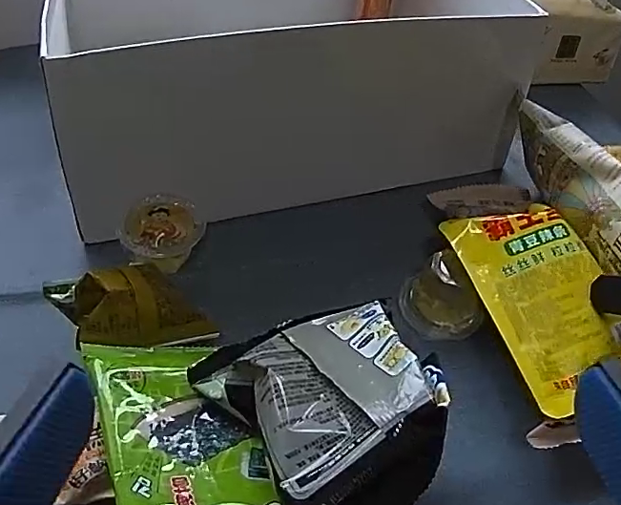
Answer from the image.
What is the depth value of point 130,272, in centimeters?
27.0 cm.
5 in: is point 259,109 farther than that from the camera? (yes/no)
Yes.
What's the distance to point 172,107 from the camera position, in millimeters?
280 mm.
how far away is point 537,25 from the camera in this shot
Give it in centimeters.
31.5 cm.
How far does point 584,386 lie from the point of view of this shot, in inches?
4.2 in.
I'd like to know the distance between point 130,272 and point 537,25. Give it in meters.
0.269 m.
